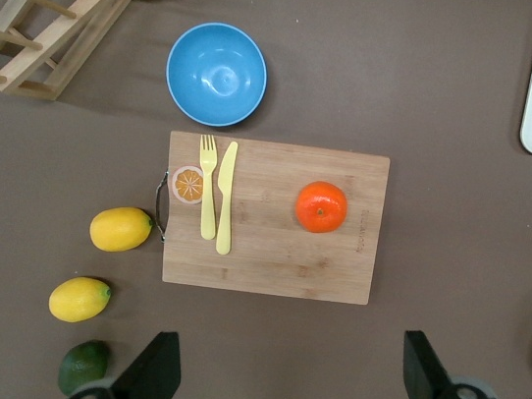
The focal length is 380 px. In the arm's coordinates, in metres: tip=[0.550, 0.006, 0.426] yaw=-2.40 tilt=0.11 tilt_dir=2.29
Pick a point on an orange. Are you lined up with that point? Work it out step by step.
Orange: pixel (321, 200)
Going straight down, the gripper lands at: (310, 184)
Gap right in the image ≈ 0.015 m
Gap up in the image ≈ -0.019 m
Image right, in the arm's axes = (cos(yaw), sin(yaw)) = (cos(-2.40), sin(-2.40)) = (-0.737, -0.675)
Image up, in the arm's axes = (-sin(yaw), cos(yaw)) = (0.675, -0.737)
Move = gap right × image right + gap up × image up = 0.015 × (-0.737, -0.675) + (-0.019) × (0.675, -0.737) = (-0.024, 0.004) m
New position = tip + move = (0.550, 0.006) + (-0.024, 0.004) = (0.526, 0.010) m
Distance to move = √((-0.024)² + 0.004²) = 0.024 m
Lined up (within 0.02 m)? 0.024 ≥ 0.02, so no
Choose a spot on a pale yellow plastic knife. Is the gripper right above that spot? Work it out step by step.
Pale yellow plastic knife: pixel (226, 175)
Going straight down, the gripper lands at: (310, 184)
Gap right in the image ≈ -0.127 m
Gap up in the image ≈ 0.011 m
Image right, in the arm's axes = (cos(yaw), sin(yaw)) = (cos(-2.40), sin(-2.40)) = (-0.737, -0.675)
Image up, in the arm's axes = (-sin(yaw), cos(yaw)) = (0.675, -0.737)
Move = gap right × image right + gap up × image up = -0.127 × (-0.737, -0.675) + 0.011 × (0.675, -0.737) = (0.101, 0.078) m
New position = tip + move = (0.550, 0.006) + (0.101, 0.078) = (0.651, 0.084) m
Distance to move = √(0.101² + 0.078²) = 0.128 m
Lined up (within 0.02 m)? 0.128 ≥ 0.02, so no
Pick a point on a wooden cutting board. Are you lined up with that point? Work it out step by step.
Wooden cutting board: pixel (276, 258)
Going straight down, the gripper lands at: (310, 184)
Gap right in the image ≈ -0.058 m
Gap up in the image ≈ -0.122 m
Image right, in the arm's axes = (cos(yaw), sin(yaw)) = (cos(-2.40), sin(-2.40)) = (-0.737, -0.675)
Image up, in the arm's axes = (-sin(yaw), cos(yaw)) = (0.675, -0.737)
Move = gap right × image right + gap up × image up = -0.058 × (-0.737, -0.675) + (-0.122) × (0.675, -0.737) = (-0.040, 0.129) m
New position = tip + move = (0.550, 0.006) + (-0.040, 0.129) = (0.510, 0.135) m
Distance to move = √((-0.040)² + 0.129²) = 0.135 m
Lined up (within 0.02 m)? 0.135 ≥ 0.02, so no
